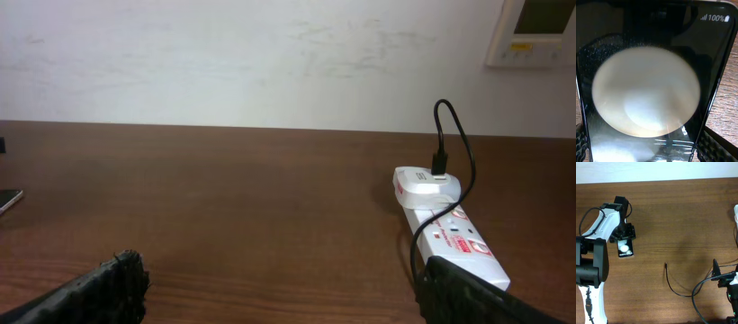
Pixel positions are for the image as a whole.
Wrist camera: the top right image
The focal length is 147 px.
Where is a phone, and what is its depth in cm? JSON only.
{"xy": [644, 67], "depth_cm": 6.3}
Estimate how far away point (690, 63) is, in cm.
6.3
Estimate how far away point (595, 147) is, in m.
0.090
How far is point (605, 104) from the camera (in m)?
0.071
